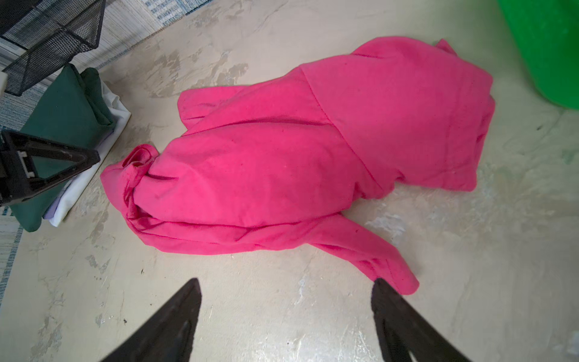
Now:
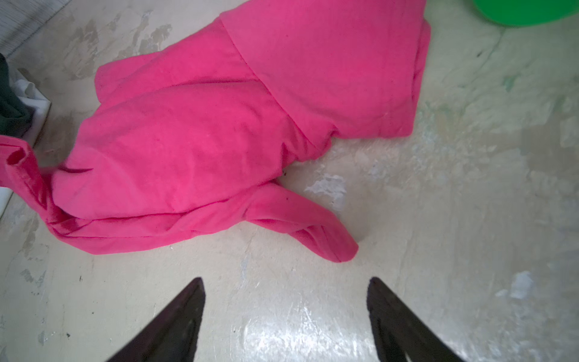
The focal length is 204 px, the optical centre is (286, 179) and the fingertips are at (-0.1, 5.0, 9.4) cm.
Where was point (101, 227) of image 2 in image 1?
[172, 229]
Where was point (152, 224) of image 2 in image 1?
[221, 233]
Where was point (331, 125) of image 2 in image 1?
[398, 172]
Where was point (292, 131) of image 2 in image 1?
[362, 173]
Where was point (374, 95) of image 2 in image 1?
[439, 151]
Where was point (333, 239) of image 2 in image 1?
[396, 273]
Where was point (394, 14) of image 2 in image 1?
[463, 87]
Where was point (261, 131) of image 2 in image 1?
[332, 169]
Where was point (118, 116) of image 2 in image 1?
[210, 140]
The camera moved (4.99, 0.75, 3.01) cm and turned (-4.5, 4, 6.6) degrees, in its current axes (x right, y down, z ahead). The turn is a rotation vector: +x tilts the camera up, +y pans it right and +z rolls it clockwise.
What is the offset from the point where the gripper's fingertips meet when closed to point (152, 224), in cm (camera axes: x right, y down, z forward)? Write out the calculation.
Match in image 1: (221, 233)
Lens distortion: small
Without the rotation = (221, 233) rotated by (4.5, -4, -6.6) degrees = (212, 225)
Parallax in x = 212 - 152 = 60 px
Pixels from centre = 212 - 286 = -74 px
Depth = (focal length · move right - pixels from centre · move ahead) / parallax = (204 · 4.99 - (-74) · 3.01) / 60 = (1017.96 - (-222.74)) / 60 = 1240.7 / 60 = 20.7 cm
Right of the camera ≈ -13.7 cm
Down from the camera ≈ 4.3 cm
Offset = (right, down, depth) - fingertips = (-13.7, 4.3, 20.7) - (-0.1, 5.0, 9.4) = (-13.6, -0.7, 11.3) cm
Between the fingers? no
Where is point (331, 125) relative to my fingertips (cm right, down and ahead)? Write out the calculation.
Match in image 1: (398, 172)
Lens distortion: small
Without the rotation = (398, 172) rotated by (4.5, -4, -6.6) degrees = (379, 145)
Parallax in x = 379 - 331 = 48 px
Pixels from centre = 379 - 286 = 93 px
Depth = (focal length · move right - pixels from centre · move ahead) / parallax = (204 · 4.99 - 93 · 3.01) / 48 = (1017.96 - 279.93) / 48 = 738.03 / 48 = 15.4 cm
Right of the camera ≈ 3.4 cm
Down from the camera ≈ -3.8 cm
Offset = (right, down, depth) - fingertips = (3.4, -3.8, 15.4) - (-0.1, 5.0, 9.4) = (3.5, -8.8, 6.0) cm
Between the fingers? no
